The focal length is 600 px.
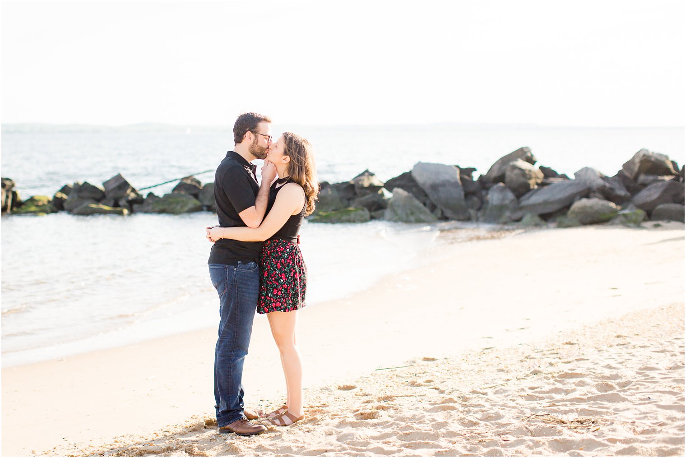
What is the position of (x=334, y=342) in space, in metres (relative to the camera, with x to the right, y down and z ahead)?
(-0.10, 1.38, 7.24)

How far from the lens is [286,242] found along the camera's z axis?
4508mm

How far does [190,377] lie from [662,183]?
15.0 metres

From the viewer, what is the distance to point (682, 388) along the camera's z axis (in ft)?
14.7

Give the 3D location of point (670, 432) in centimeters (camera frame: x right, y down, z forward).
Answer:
(206, 127, 374)

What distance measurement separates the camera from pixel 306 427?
452cm

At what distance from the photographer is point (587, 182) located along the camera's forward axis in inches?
701

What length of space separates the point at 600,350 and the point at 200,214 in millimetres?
18748

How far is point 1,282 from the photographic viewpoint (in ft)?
36.6

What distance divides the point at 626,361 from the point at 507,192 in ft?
44.7

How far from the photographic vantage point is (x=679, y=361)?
510 cm

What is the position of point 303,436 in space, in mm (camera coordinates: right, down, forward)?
(-290, 1505, 4320)

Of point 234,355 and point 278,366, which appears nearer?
point 234,355

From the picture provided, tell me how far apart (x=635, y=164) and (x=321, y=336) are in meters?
14.8

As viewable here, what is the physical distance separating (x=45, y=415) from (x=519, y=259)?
9.03 metres

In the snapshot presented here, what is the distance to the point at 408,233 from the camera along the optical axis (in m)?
16.9

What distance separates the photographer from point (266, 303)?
4469mm

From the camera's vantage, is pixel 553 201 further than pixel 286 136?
Yes

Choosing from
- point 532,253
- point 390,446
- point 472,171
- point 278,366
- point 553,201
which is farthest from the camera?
point 472,171

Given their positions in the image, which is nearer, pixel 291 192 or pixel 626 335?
pixel 291 192

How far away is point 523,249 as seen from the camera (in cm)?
1304

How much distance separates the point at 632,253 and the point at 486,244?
3574mm

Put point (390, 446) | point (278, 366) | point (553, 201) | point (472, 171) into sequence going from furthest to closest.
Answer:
point (472, 171) → point (553, 201) → point (278, 366) → point (390, 446)
